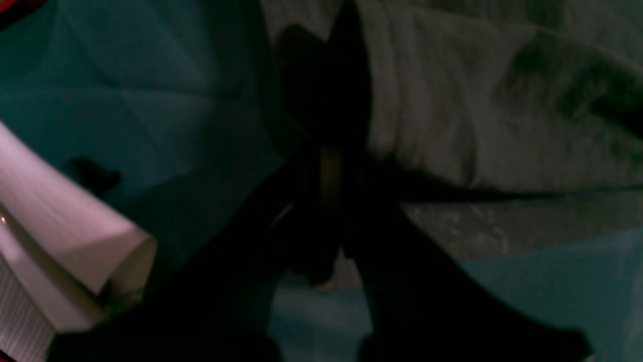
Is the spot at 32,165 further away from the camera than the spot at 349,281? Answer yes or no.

no

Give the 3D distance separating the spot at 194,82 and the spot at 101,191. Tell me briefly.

The estimated distance from the spot at 101,191 to the spot at 194,82 is 5.9 centimeters.

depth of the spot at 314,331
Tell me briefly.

Seen from the camera, the spot at 314,331 lies at a depth of 12.3 centimeters.

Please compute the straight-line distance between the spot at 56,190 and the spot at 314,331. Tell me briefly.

The estimated distance from the spot at 314,331 to the spot at 56,190 is 10.9 centimeters.

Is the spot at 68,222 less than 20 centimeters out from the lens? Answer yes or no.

yes

